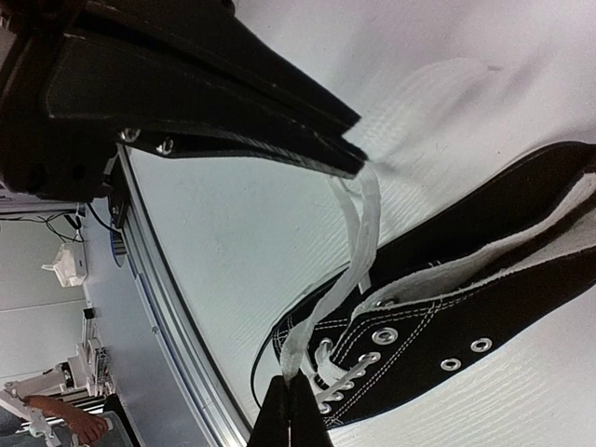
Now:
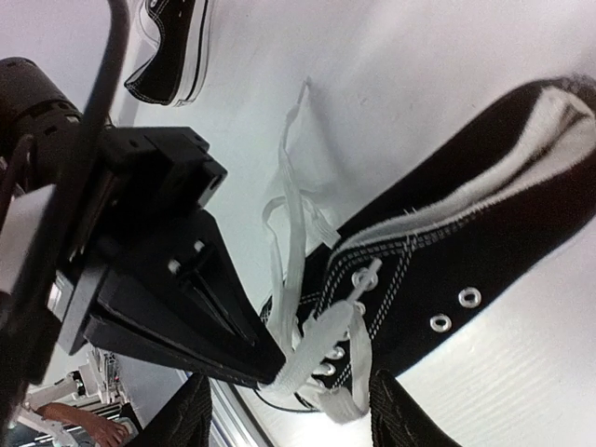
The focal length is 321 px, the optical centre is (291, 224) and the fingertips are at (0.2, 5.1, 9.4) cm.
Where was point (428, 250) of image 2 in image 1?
[450, 308]
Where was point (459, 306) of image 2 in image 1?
[470, 351]
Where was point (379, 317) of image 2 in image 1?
[392, 359]
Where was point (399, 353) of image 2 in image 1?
[408, 387]
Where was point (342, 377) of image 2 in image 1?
[349, 405]
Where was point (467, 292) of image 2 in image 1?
[479, 341]
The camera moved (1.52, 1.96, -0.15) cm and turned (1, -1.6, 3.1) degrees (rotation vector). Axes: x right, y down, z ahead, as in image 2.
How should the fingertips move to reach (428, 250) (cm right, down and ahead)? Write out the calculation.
Match in image 1: (450, 308)
Lens distortion: too large to triangulate
Depth by eye ≈ 10.9 cm
Right of the camera ≈ 5.0 cm
Down from the camera ≈ 0.9 cm
Offset = (right, down, depth) − fingertips = (5.0, 0.9, 10.9) − (0.2, 5.1, 9.4) = (4.8, -4.2, 1.5) cm
If I closed now, would that point be between the fingertips? no
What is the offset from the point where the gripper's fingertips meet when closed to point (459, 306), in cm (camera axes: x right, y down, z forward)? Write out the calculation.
Match in image 1: (470, 351)
Lens distortion: too large to triangulate
Depth by eye ≈ 11.1 cm
Right of the camera ≈ 6.6 cm
Down from the camera ≈ 3.2 cm
Offset = (right, down, depth) − fingertips = (6.6, 3.2, 11.1) − (0.2, 5.1, 9.4) = (6.4, -1.9, 1.7) cm
If I closed now, would that point be between the fingertips? no
